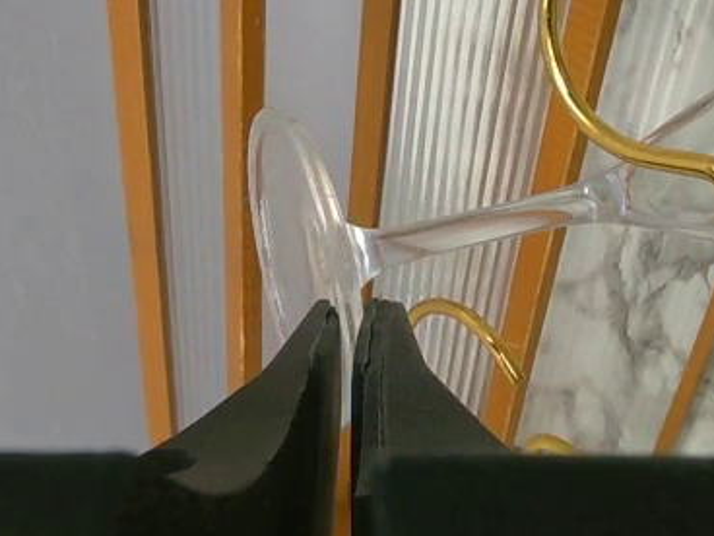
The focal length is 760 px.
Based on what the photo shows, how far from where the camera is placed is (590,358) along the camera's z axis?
553 mm

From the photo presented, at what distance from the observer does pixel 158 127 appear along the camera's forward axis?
1.065ft

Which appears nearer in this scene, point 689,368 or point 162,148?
point 162,148

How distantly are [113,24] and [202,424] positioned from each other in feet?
0.850

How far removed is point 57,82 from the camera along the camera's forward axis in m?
0.475

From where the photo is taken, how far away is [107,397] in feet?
1.895

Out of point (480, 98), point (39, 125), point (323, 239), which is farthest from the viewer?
point (480, 98)

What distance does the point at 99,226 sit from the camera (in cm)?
52.8

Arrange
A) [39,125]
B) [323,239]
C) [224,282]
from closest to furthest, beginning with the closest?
[323,239] < [224,282] < [39,125]

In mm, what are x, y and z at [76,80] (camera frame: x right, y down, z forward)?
(-177, -118, 482)

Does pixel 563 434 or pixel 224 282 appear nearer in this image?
pixel 224 282

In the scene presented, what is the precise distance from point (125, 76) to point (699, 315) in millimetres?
365

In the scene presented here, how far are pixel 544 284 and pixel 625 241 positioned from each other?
168mm

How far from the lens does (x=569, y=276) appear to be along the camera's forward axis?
21.42 inches

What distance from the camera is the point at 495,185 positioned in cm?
57.4

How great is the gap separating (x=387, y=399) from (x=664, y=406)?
0.473m

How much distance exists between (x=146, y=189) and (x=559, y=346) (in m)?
0.353

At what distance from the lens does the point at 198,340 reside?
0.358 meters

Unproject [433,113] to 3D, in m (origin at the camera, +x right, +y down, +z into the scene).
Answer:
(0.060, -0.121, 0.588)

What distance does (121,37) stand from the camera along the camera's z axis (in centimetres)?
30.7

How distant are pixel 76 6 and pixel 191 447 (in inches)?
17.77

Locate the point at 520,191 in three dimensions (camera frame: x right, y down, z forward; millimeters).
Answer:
(122, -57, 557)
